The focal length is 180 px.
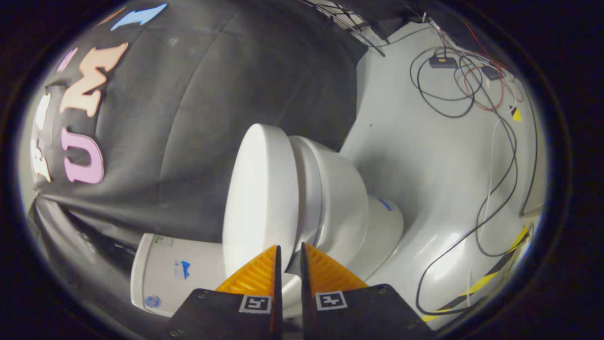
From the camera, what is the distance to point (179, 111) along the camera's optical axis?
0.484m

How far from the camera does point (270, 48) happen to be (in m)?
0.483

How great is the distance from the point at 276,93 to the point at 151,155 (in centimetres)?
54.1

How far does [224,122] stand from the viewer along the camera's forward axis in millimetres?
563

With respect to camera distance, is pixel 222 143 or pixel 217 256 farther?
pixel 222 143

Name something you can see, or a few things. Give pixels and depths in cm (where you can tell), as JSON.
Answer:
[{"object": "tank", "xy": [173, 273], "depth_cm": 31.0}, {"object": "seat", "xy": [308, 182]}, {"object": "light floor", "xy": [427, 154], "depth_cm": 39.8}, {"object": "bowl", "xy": [344, 210]}, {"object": "black cloth wall", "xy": [217, 83], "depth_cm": 48.5}]

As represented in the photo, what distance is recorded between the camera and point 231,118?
0.565 m

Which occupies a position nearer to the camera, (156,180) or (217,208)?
(156,180)

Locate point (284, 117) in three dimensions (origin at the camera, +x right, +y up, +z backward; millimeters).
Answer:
(-62, 217, -628)

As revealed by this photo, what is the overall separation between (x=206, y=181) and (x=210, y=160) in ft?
0.368

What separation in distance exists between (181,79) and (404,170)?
2.532ft

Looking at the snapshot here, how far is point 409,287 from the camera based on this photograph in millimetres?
258

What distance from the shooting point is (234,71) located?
48.4 centimetres

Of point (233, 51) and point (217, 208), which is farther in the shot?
point (217, 208)

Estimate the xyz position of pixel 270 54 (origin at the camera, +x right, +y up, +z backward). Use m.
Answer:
(-0.098, 0.456, -0.496)

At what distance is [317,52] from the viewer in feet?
1.836

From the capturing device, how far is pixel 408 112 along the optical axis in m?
0.480

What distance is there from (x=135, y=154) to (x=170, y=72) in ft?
1.258
